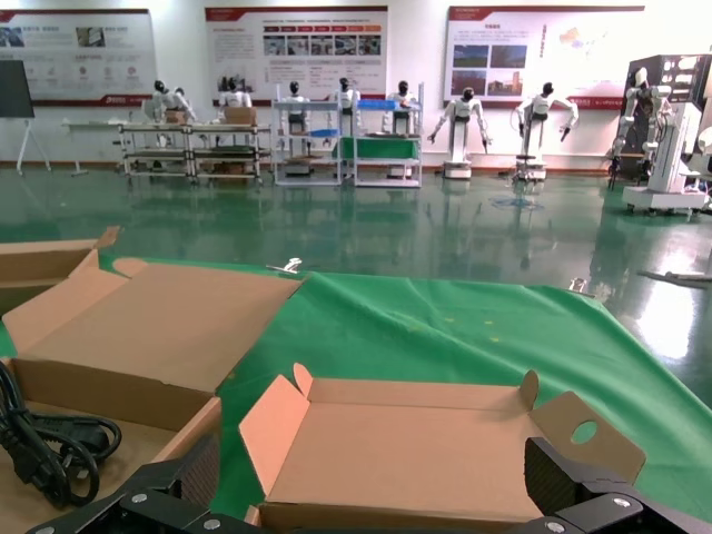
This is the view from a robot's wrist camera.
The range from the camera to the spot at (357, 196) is 4.71 meters.
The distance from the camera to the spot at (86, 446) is 0.36 meters.
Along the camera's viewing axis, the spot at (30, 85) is 5.75 meters out.
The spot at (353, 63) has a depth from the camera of 5.43 meters.
